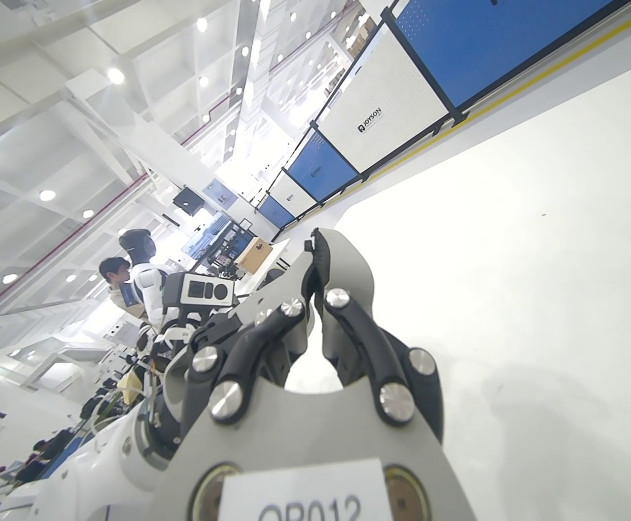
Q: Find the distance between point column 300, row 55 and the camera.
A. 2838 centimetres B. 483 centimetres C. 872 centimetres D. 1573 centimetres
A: B. 483 centimetres
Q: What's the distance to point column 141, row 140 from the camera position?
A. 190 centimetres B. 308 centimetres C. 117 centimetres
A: B. 308 centimetres
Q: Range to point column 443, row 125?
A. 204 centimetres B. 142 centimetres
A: A. 204 centimetres
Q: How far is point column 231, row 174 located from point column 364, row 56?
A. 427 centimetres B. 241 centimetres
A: A. 427 centimetres
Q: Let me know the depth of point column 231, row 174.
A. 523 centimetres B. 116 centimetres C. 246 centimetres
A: A. 523 centimetres
